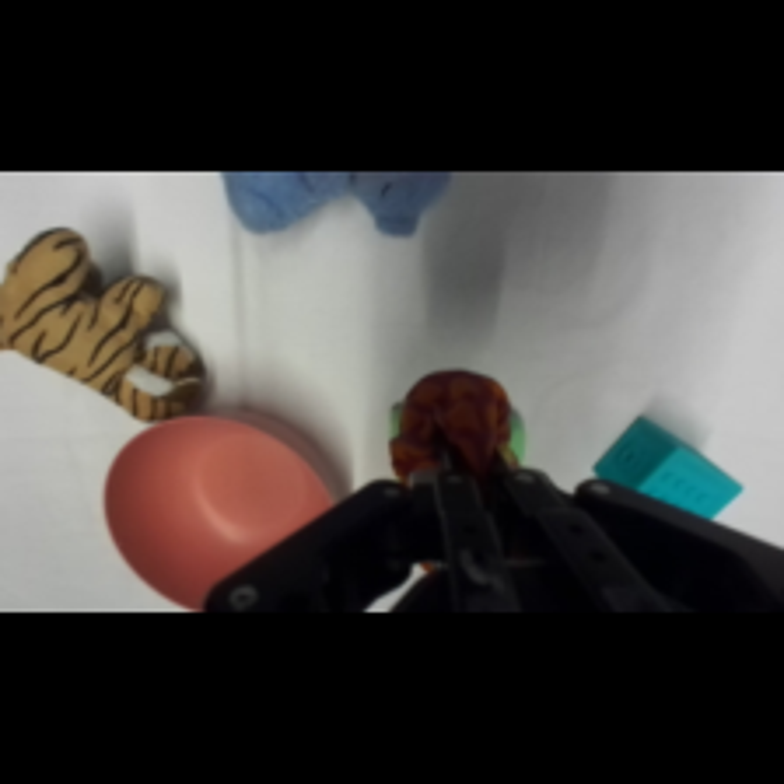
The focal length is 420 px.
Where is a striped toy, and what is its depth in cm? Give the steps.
Position in the image: (96, 327)
Edges: (79, 380), (133, 274)
Span in the image = sqrt((133 - 79)^2 + (380 - 274)^2) = 119 px
Physical span: about 7.6 cm
Depth = focal length * physical span / span in the image = 420 * 7.6 / 119 = 26.8 cm
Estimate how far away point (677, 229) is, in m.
0.271
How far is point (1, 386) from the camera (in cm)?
34.6
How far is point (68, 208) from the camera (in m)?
0.298
